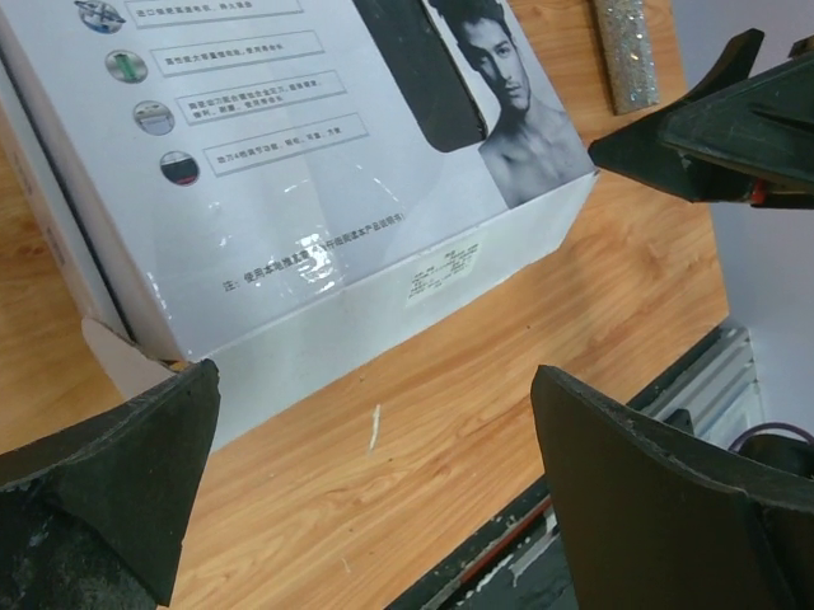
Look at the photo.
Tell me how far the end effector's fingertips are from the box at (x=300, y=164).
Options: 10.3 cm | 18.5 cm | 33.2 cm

10.3 cm

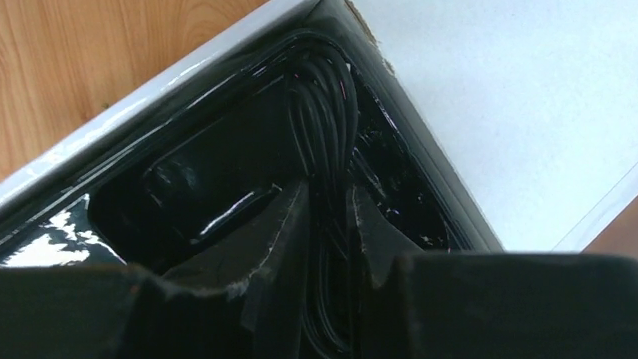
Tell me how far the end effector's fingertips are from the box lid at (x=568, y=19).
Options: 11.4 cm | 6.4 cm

11.4 cm

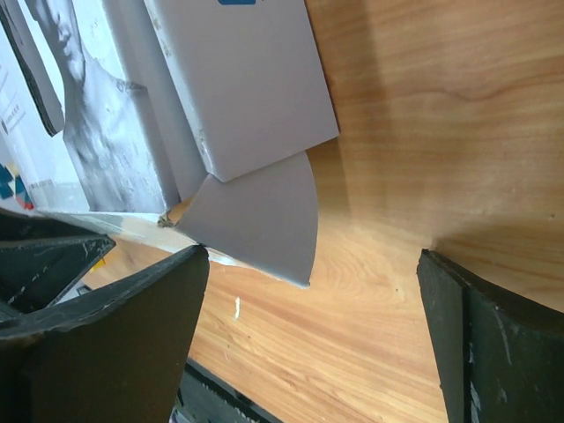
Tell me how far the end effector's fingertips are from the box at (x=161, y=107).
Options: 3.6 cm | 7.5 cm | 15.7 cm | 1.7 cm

7.5 cm

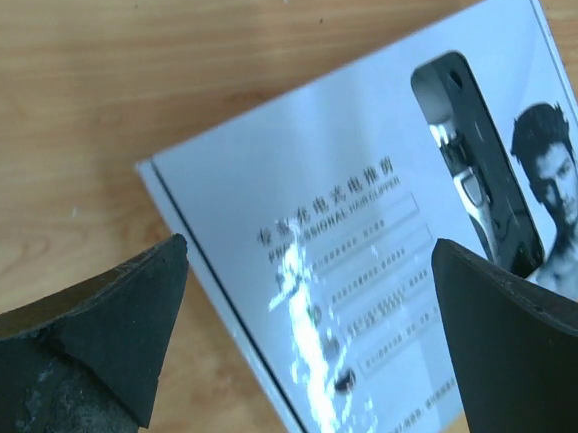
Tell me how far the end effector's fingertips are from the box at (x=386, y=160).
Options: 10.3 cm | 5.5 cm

10.3 cm

